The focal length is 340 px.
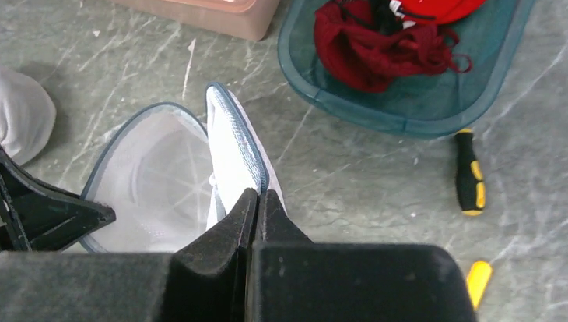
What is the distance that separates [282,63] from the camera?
1.311 ft

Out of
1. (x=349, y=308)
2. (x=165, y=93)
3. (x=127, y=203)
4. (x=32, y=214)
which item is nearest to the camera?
(x=349, y=308)

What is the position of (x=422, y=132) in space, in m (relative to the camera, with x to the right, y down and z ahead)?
(0.145, -0.030, 0.357)

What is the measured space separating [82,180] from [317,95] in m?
0.381

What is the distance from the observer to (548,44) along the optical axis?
0.437 m

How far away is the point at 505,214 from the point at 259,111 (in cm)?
33.6

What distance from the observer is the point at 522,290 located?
39.3 centimetres

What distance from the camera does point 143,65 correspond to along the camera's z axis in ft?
1.713

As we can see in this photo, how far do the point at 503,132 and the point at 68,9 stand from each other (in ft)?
2.300

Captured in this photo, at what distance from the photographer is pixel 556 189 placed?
40.6 centimetres

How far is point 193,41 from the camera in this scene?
51.6cm

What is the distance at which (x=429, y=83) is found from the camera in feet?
1.457

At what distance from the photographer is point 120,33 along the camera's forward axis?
539 mm

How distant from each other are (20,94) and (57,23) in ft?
0.594

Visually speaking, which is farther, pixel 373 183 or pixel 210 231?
pixel 373 183

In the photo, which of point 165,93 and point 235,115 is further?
point 165,93

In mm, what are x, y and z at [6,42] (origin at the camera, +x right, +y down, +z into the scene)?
(-492, -210, 573)

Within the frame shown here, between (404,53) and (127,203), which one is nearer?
(127,203)

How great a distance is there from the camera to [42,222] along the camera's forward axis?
0.285 meters

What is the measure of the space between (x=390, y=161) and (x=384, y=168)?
1.2 cm

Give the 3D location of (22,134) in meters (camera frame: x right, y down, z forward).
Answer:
(-0.362, -0.037, 0.451)

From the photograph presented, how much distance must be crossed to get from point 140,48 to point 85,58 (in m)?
0.099

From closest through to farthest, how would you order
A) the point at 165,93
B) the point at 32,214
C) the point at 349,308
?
the point at 349,308
the point at 32,214
the point at 165,93
